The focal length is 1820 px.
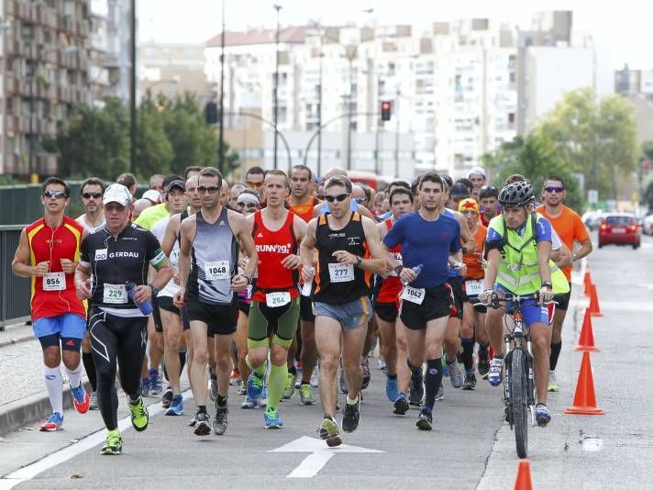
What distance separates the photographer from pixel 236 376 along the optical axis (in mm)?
16521

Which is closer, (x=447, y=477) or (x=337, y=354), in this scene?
(x=447, y=477)

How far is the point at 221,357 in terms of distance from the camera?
12.4 metres

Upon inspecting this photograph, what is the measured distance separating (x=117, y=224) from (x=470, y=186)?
7327 millimetres

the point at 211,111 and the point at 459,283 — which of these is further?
the point at 211,111

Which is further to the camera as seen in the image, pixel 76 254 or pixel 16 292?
pixel 16 292

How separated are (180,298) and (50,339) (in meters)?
1.00

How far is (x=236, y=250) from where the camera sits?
12.4m

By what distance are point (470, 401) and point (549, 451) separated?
3517 mm

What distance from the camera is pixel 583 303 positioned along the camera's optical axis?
3169cm

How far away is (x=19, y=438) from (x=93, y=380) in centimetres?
155

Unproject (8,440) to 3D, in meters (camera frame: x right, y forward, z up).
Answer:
(-2.15, 12.31, -1.32)

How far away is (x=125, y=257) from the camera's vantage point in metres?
11.6

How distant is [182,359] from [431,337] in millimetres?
2918

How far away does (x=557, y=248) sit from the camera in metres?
12.9

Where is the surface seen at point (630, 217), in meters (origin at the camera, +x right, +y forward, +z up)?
(12.81, 76.61, 1.14)

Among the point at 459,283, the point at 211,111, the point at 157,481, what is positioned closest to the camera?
the point at 157,481

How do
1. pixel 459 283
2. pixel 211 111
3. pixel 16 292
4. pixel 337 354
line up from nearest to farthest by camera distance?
1. pixel 337 354
2. pixel 459 283
3. pixel 16 292
4. pixel 211 111

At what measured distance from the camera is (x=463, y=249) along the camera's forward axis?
46.7 ft

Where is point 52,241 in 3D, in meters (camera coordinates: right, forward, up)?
(-1.90, 12.67, 0.02)

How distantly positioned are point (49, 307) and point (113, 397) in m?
1.35

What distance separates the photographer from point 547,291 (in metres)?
11.8

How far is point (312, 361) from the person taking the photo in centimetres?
1480
